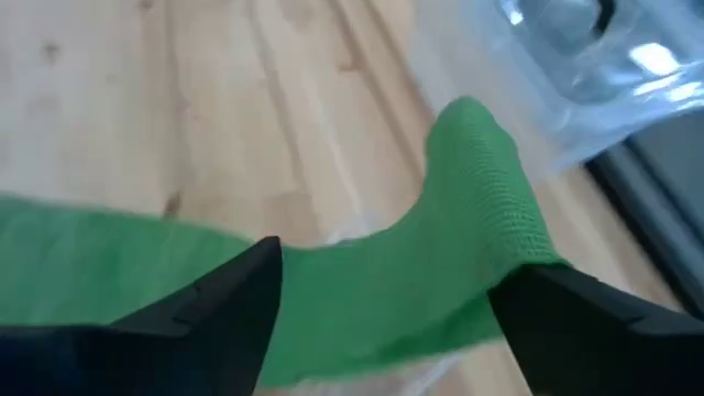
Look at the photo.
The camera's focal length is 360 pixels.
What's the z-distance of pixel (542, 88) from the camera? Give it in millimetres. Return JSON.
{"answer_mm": 246}
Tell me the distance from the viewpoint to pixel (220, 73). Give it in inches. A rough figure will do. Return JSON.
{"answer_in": 17}
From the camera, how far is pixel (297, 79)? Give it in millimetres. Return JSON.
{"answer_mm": 428}
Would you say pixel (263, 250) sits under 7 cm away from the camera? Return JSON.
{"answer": false}
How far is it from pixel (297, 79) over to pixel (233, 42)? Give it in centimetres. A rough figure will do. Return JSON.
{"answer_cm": 10}
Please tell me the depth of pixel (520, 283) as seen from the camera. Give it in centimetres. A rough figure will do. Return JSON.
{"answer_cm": 9}
